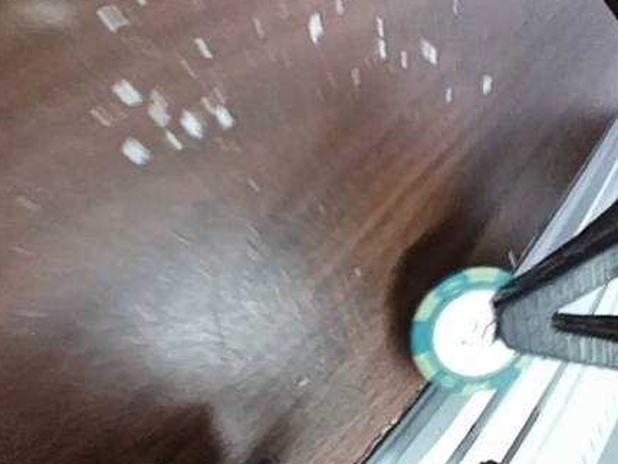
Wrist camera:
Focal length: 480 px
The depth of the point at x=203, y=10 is one hundred twelve millimetres.
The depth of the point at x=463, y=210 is one hundred sixty-four millimetres.
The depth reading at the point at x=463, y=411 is one hundred sixty millimetres.
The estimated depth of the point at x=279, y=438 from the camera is one hundred twenty millimetres.
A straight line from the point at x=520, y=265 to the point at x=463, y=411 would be sixty-five millimetres long.
